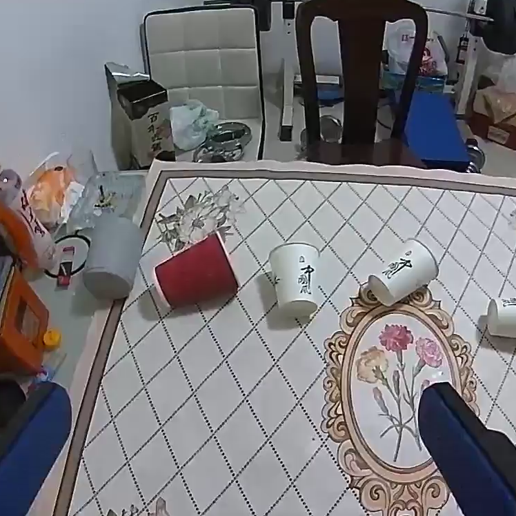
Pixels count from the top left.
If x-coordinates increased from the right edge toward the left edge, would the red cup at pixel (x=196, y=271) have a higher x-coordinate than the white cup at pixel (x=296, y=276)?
yes
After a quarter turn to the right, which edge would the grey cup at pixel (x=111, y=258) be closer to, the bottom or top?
top
